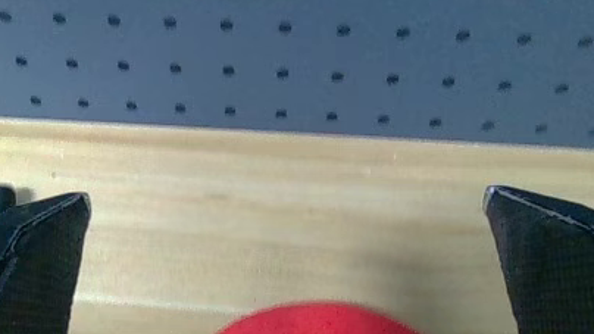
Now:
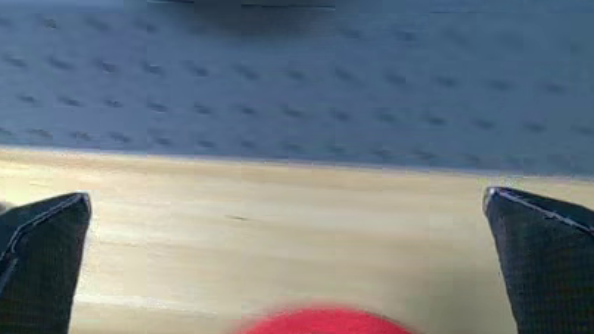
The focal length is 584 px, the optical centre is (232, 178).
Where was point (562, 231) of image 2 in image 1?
on the gripper
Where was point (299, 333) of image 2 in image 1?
[287, 332]
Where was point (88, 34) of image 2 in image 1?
out of view
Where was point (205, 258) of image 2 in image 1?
[179, 242]
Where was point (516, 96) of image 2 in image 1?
[543, 51]
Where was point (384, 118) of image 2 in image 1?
[387, 78]
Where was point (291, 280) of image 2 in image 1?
[279, 268]
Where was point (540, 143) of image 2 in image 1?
[566, 107]
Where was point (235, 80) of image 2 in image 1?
[214, 34]
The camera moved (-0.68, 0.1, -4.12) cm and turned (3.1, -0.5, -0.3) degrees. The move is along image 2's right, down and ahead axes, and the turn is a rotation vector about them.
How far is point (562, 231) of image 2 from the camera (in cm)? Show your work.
In image 1: it moves with the camera, so can't triangulate
Depth ≈ 8.1 cm
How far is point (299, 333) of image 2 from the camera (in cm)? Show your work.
In image 1: (287, 332)
Lens distortion: small
With the camera's turn undone = (287, 332) rotated by (-3.1, 0.5, 0.3) degrees = (292, 367)
Parallax in y = 367 − 333 = 34 px
Pixels from centre = 367 − 178 = 189 px
Depth = (focal length × move down − pixels from centre × move ahead) ÷ parallax = (584 × 0.1 − 189 × (-4.12)) ÷ 34 = (58.4 − (-778.68)) ÷ 34 = 837.08 ÷ 34 = 24.6 cm
